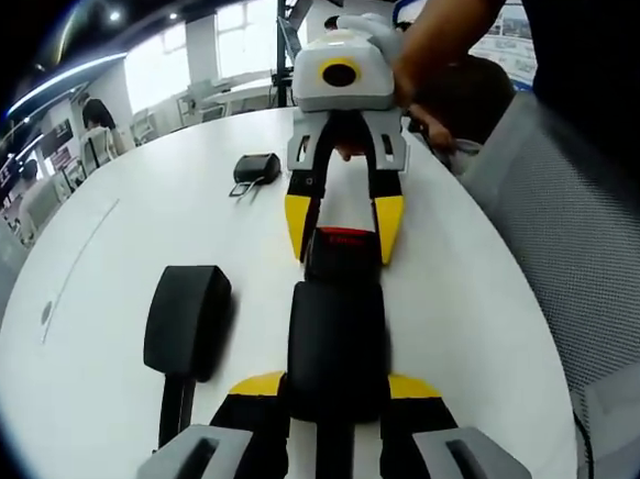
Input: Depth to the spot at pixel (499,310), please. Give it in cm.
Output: The camera is 13.8 cm from the spot at pixel (499,310).
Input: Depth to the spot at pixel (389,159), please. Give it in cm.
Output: The camera is 16.9 cm from the spot at pixel (389,159).
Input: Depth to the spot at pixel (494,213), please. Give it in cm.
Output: The camera is 23.1 cm from the spot at pixel (494,213).
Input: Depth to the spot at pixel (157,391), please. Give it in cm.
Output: The camera is 10.4 cm from the spot at pixel (157,391).
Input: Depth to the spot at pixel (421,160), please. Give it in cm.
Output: The camera is 32.2 cm from the spot at pixel (421,160).
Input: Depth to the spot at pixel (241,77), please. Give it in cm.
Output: The camera is 316.1 cm from the spot at pixel (241,77).
